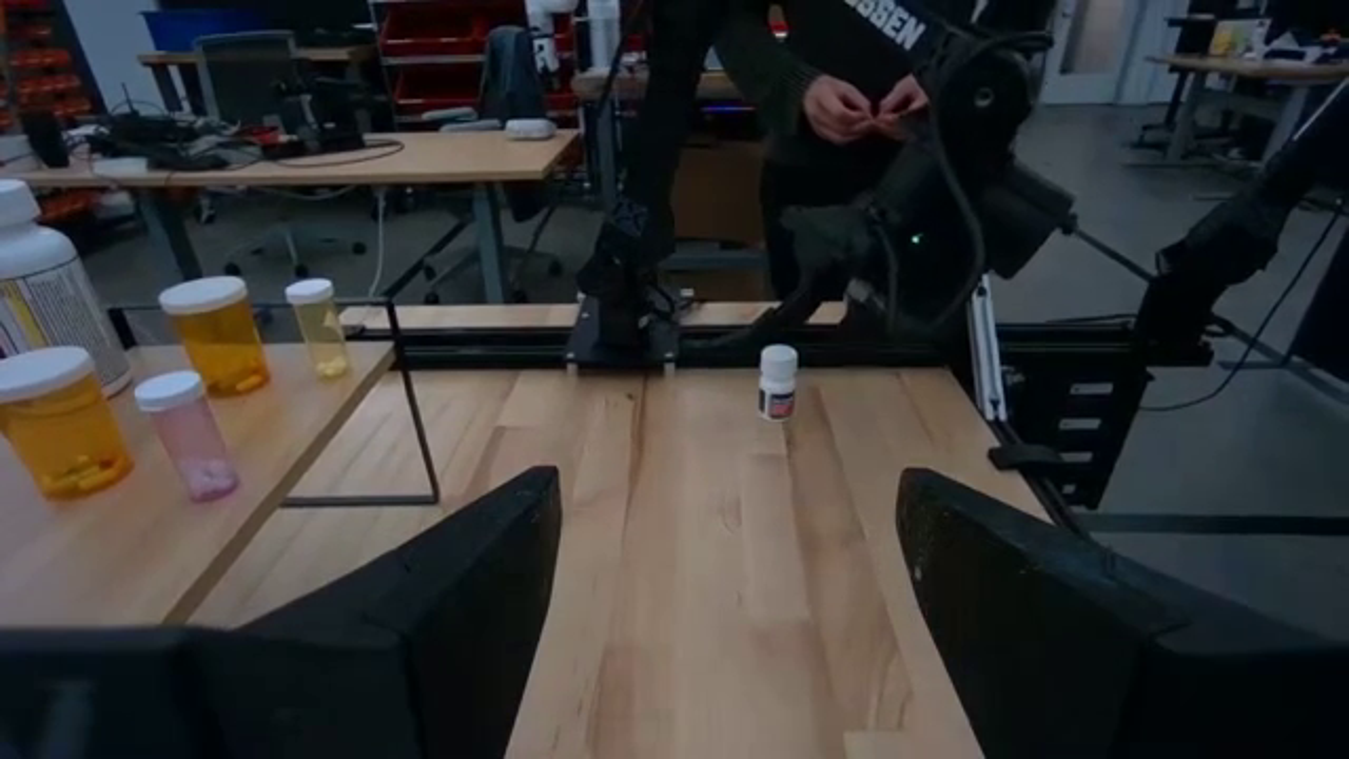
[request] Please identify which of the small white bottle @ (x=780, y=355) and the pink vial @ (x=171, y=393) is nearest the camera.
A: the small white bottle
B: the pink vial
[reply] B
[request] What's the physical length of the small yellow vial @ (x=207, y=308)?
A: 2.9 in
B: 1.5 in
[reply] A
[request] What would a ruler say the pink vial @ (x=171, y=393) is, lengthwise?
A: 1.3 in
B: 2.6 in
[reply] B
